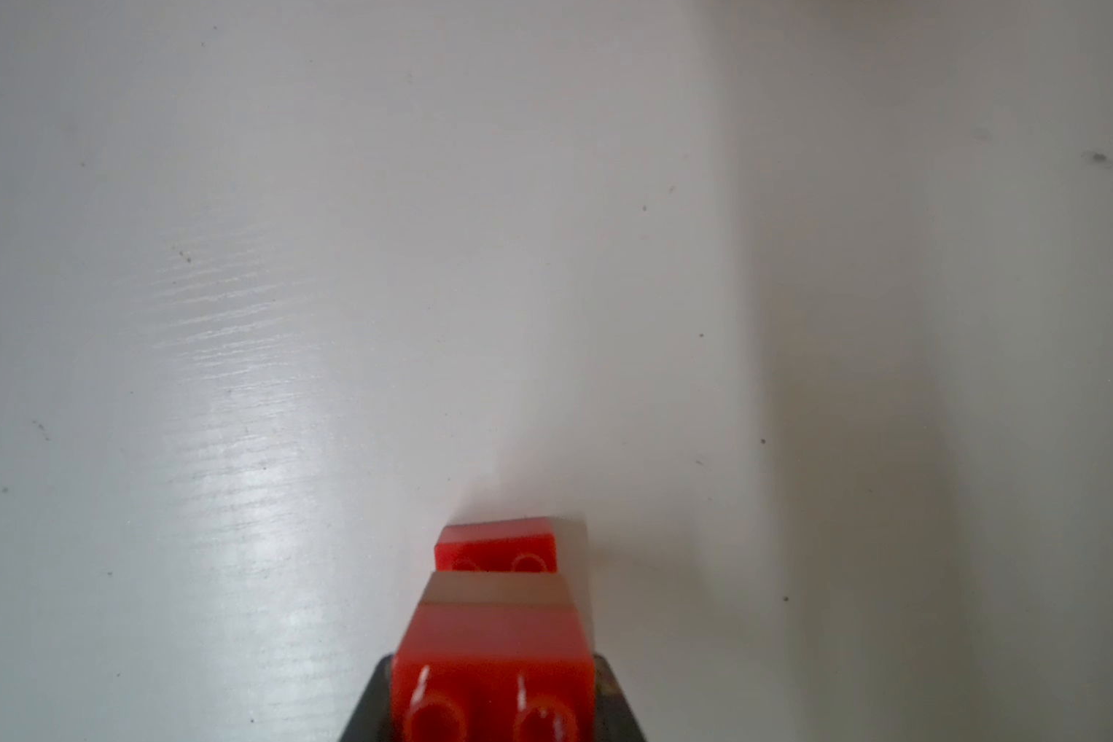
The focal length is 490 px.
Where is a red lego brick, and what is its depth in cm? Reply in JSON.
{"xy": [492, 662], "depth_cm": 6.7}
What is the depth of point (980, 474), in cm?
14.3
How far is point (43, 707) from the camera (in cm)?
14.0
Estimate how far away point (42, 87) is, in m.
0.14
